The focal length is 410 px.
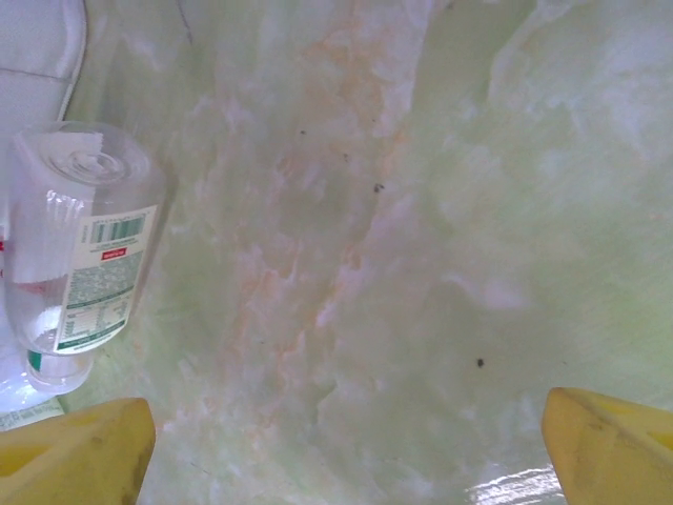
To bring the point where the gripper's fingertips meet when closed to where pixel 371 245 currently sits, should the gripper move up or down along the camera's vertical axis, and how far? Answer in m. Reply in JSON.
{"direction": "up", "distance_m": 0.039}

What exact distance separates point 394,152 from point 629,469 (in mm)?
111

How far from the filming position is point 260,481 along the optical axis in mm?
230

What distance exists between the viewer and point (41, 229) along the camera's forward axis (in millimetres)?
186

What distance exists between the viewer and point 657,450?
6.3 centimetres

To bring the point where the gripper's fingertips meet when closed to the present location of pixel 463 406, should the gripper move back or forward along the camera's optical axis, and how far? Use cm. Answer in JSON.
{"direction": "forward", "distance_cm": 5.6}

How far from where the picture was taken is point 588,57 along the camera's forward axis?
108mm

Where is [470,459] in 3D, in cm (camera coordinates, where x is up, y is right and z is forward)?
(-7.6, 4.9, 15.1)

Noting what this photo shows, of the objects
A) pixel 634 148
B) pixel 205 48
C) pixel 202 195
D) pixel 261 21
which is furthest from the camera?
pixel 202 195

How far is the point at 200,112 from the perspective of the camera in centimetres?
20.2

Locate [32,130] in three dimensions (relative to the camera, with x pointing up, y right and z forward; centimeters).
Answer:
(5.7, -14.3, 18.8)

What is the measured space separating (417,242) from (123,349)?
25.2cm

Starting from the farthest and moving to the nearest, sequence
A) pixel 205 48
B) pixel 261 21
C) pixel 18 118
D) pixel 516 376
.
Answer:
1. pixel 18 118
2. pixel 205 48
3. pixel 261 21
4. pixel 516 376

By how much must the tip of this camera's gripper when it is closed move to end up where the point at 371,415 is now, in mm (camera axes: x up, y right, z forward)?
(-32, 12, 81)

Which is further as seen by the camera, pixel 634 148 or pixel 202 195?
pixel 202 195

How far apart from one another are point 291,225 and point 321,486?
0.13 meters

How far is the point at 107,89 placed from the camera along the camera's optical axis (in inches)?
9.76

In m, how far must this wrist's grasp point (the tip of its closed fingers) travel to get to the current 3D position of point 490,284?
0.07

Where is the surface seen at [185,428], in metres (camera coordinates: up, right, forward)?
(-0.115, -0.101, 0.267)

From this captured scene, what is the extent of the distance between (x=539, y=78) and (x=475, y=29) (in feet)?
0.08

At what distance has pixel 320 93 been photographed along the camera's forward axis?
0.16 meters

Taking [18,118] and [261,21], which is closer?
[261,21]

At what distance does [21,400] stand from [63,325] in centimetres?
14.8

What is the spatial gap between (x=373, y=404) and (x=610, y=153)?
125 mm

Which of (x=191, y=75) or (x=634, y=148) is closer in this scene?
(x=634, y=148)

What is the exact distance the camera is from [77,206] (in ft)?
0.58

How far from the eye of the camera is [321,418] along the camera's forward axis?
192 millimetres
